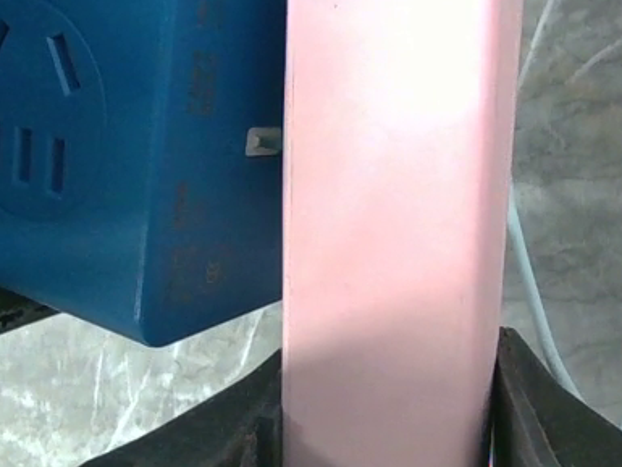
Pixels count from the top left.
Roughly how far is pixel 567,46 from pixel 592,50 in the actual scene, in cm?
About 0.6 cm, straight-line.
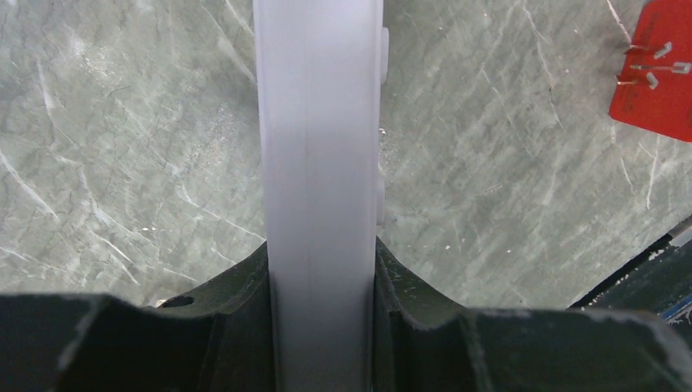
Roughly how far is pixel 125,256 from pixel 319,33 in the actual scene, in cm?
About 18.9 cm, straight-line.
